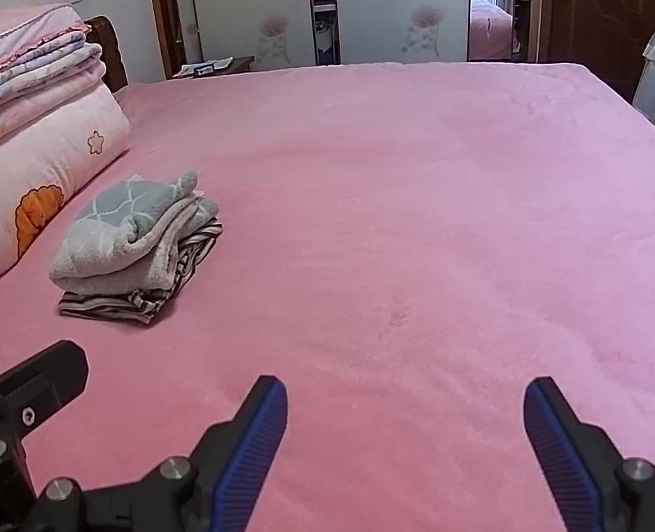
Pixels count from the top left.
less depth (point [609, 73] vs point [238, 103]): point [238, 103]
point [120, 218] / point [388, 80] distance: 1.04 m
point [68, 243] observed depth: 0.54 m
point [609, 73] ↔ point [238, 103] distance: 2.54 m
